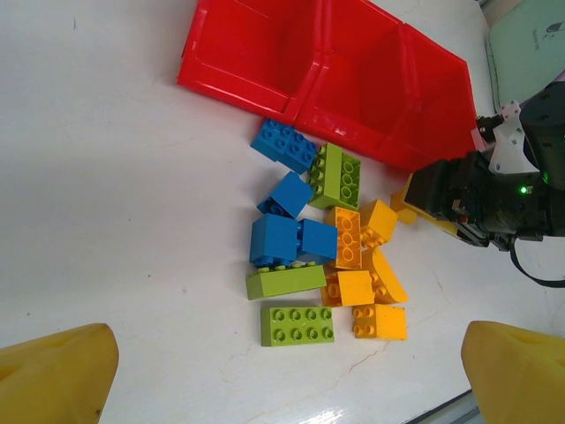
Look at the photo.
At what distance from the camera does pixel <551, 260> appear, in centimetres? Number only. 57.5
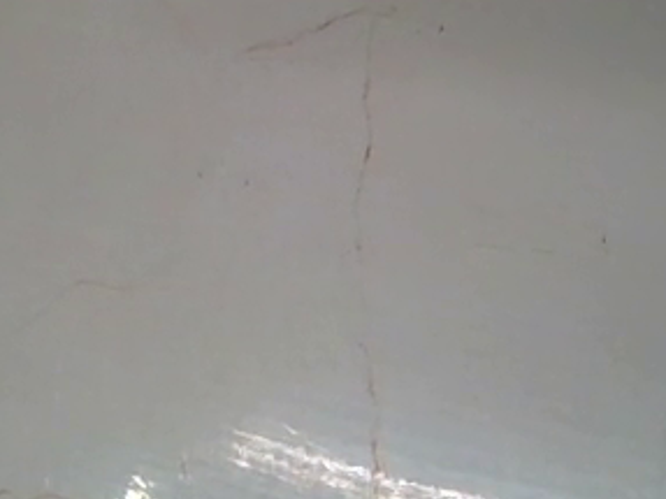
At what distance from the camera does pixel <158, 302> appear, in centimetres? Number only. 25.9
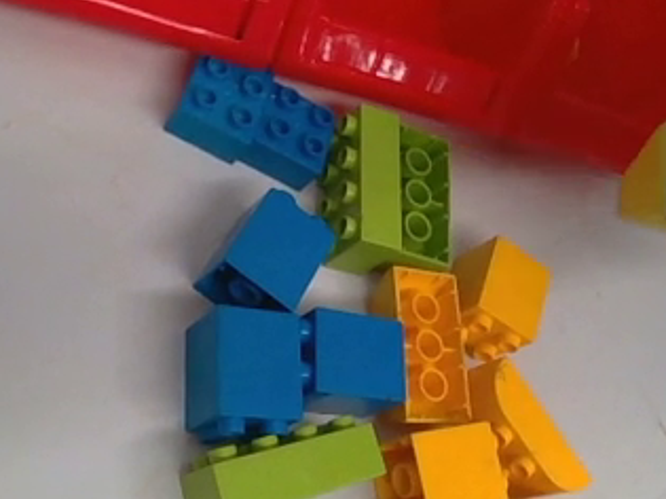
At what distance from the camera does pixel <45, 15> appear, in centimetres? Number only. 32.4
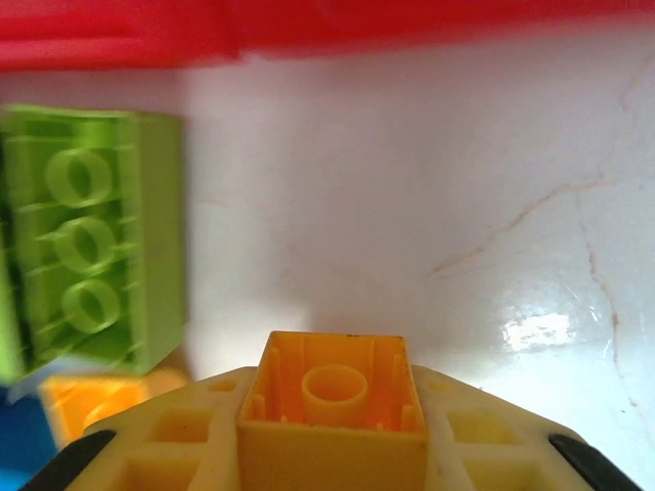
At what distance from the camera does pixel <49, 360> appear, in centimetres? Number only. 10.5
